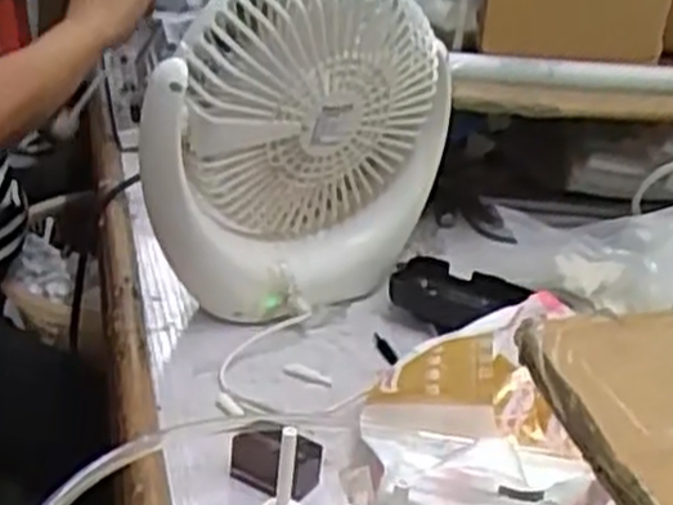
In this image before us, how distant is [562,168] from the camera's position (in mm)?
864

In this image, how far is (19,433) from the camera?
0.870 meters

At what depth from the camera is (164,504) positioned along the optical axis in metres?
0.442

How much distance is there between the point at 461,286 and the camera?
640 millimetres

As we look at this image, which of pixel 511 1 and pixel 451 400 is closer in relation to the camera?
pixel 451 400

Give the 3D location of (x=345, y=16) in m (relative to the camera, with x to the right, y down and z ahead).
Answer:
(0.005, -0.141, 0.594)

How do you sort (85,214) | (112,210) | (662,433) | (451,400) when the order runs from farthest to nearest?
1. (85,214)
2. (112,210)
3. (451,400)
4. (662,433)

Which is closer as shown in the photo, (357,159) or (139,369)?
(139,369)

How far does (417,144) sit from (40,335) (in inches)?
19.07

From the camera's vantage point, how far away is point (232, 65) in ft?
1.748

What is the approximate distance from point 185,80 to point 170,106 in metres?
0.022

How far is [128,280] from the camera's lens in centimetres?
63.4

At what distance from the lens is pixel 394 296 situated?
24.93 inches

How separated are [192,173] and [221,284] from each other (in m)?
0.071

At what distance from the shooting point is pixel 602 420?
12.42 inches

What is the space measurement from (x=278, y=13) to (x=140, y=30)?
1.451ft

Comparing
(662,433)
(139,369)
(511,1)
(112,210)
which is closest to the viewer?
(662,433)

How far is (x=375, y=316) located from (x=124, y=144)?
1.105 feet

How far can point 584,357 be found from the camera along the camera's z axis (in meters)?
0.350

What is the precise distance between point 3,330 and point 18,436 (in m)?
0.104

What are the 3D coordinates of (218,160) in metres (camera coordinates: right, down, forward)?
(-0.068, -0.052, 0.559)

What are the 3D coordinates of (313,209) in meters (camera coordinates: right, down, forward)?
(-0.015, -0.028, 0.641)

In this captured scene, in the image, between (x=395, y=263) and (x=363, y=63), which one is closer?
(x=363, y=63)
